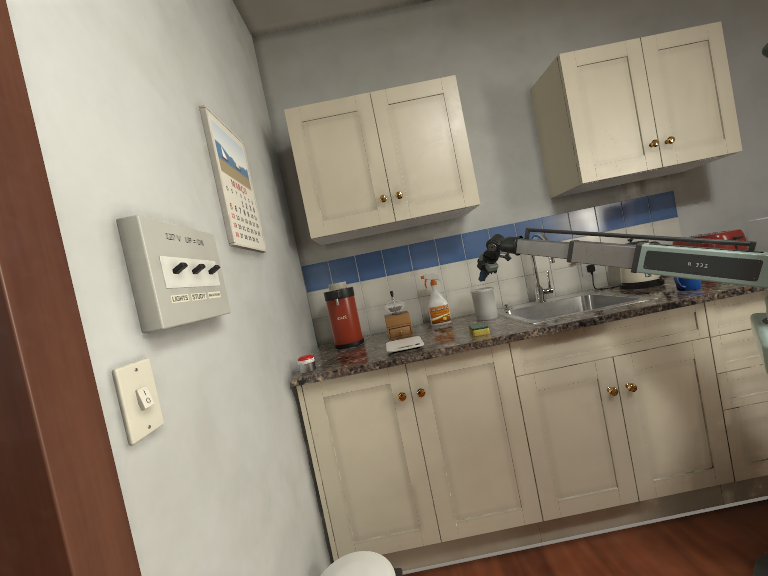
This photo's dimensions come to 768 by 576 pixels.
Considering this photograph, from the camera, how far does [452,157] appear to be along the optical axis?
154.2cm

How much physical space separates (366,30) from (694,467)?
252.3 cm

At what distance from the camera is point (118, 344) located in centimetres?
51.9

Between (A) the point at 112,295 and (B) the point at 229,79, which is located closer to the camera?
(A) the point at 112,295

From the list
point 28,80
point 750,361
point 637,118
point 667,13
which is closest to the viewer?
point 28,80

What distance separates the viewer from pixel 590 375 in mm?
1290

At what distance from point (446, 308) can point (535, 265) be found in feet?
1.760

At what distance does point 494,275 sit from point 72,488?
178.2 cm

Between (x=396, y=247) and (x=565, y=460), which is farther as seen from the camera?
(x=396, y=247)

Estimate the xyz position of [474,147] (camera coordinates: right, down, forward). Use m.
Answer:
(0.496, -0.770, 1.833)

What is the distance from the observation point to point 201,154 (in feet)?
3.052

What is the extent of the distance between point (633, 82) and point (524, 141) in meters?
0.499

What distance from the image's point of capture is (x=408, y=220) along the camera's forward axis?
1.582 metres

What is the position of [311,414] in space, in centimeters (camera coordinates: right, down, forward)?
(-27.8, 48.5, 128.3)

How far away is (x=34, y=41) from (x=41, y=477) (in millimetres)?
589

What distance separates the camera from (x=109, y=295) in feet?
1.710

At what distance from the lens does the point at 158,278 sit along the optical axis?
58.3 cm

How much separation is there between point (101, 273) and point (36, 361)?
172 millimetres

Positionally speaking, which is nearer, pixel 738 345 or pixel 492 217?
pixel 738 345

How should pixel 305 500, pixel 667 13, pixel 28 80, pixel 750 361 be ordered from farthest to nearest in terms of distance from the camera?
pixel 667 13, pixel 750 361, pixel 305 500, pixel 28 80

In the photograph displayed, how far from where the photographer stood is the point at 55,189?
0.466 metres

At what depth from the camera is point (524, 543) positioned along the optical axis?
1.375 meters

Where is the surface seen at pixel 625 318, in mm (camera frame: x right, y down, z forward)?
(898, 113, 1243)
